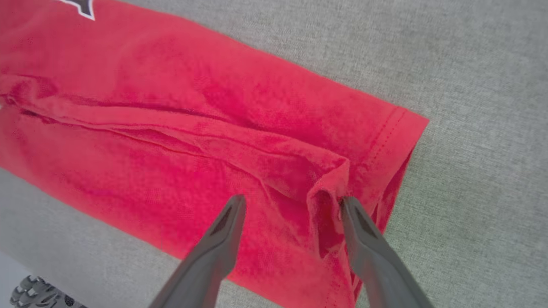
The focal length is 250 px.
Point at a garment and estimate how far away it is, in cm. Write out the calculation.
Location: (152, 120)
Endpoints: (129, 233), (212, 31)
Span in pixels = sqrt((212 - 129)^2 + (233 - 31)^2) = 218 px
Physical span: about 14.1 cm
Depth = focal length * physical span / span in pixels = 250 * 14.1 / 218 = 16.2 cm
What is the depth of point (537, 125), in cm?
12.4
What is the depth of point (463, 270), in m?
0.13
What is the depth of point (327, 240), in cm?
12.4
